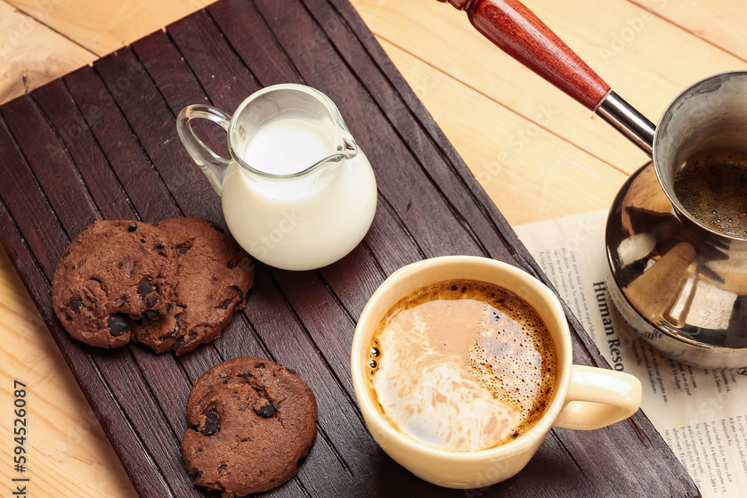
Find the distance between the glass milk jug and the camera. Measure in centimeters. Number only.
45.7

Distance, the cream colored cup at (567, 400) to the cup rim at (555, 332) (centimeters)? Number only.
2.9

Depth of the cup rim at (555, 332) from the viewer (centimeters)? Number only.
45.2

What's the depth of the chocolate chip cookie at (247, 427) in this frame (centimeters)? Number only.
48.4

